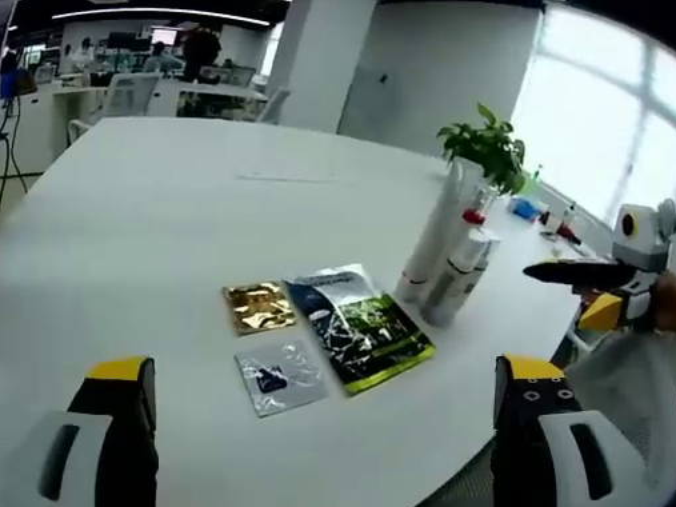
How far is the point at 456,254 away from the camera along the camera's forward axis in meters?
0.287

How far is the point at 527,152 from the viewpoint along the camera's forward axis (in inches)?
76.43

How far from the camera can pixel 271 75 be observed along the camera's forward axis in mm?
2780

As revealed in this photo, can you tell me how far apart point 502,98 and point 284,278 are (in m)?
2.720

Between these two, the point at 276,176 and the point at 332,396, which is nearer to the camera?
the point at 332,396

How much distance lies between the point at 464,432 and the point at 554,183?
242.9 cm

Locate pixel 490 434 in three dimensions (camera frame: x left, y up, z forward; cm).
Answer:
(-15.3, -18.3, 20.8)

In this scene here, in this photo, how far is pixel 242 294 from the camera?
28.3 cm

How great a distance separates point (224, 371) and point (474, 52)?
3184 millimetres

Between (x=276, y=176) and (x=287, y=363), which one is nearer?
(x=287, y=363)

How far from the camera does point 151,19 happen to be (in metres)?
2.908

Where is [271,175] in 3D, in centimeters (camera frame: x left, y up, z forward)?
(14.4, 16.8, 57.9)

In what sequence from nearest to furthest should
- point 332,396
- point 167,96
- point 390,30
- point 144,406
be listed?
point 144,406, point 332,396, point 167,96, point 390,30

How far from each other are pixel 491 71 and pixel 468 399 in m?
2.896

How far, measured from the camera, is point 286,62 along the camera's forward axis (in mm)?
2483

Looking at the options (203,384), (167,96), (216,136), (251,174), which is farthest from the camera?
(167,96)

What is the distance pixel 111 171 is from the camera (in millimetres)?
398

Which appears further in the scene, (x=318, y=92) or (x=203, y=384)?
(x=318, y=92)

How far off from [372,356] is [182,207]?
34.1 centimetres

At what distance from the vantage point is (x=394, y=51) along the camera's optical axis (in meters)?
2.826

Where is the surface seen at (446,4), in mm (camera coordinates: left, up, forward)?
(-1318, 2821, 2105)

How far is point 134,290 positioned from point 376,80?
12.266ft

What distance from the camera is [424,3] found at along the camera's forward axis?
230.1cm
